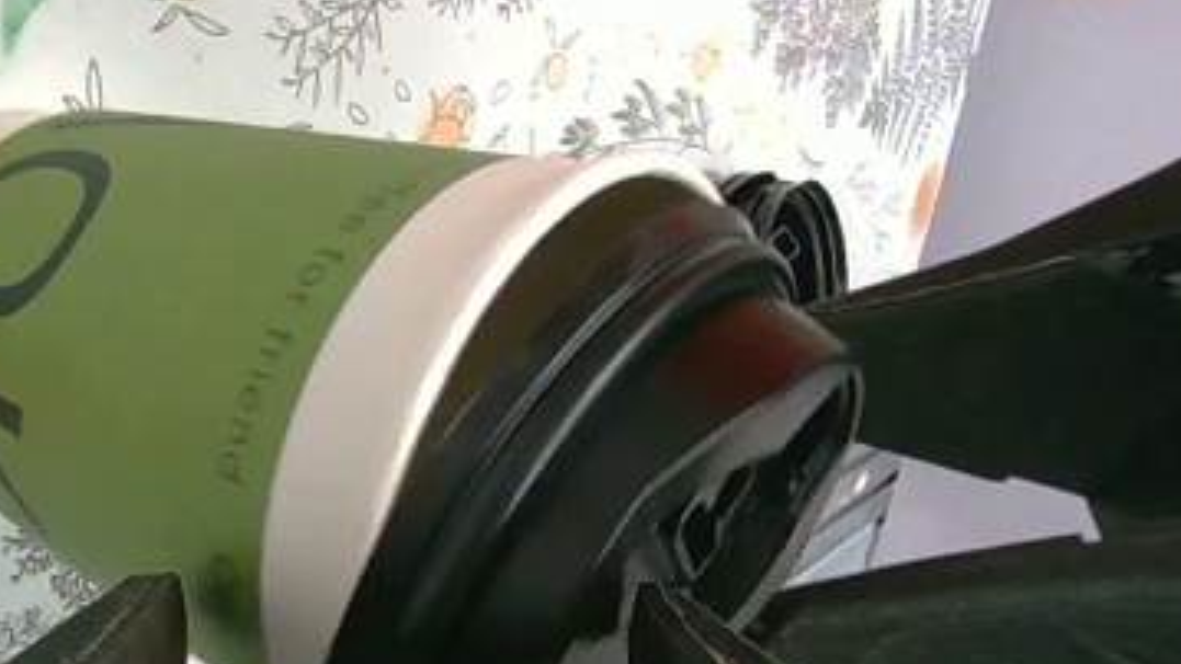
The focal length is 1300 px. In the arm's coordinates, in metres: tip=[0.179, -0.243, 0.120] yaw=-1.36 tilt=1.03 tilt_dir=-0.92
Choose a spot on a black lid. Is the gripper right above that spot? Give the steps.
Black lid: pixel (666, 428)
Where the gripper would land: (406, 611)
Offset right in the picture: about 0.009 m
Offset up in the picture: about 0.027 m
Picture right, in the arm's axes = (cos(yaw), sin(yaw)) = (cos(-1.36), sin(-1.36)) = (0.209, -0.978)
Picture up, in the arm's axes = (-sin(yaw), cos(yaw)) = (0.978, 0.209)
Move = offset right * picture right + offset up * picture up = 0.009 * (0.209, -0.978) + 0.027 * (0.978, 0.209) = (0.028, -0.003) m
New position = tip + move = (0.179, -0.243) + (0.028, -0.003) = (0.207, -0.246) m
Length of the move = sqrt(0.028^2 + (-0.003)^2) = 0.028 m
Lined up (within 0.02 m)? 0.028 >= 0.02, so no
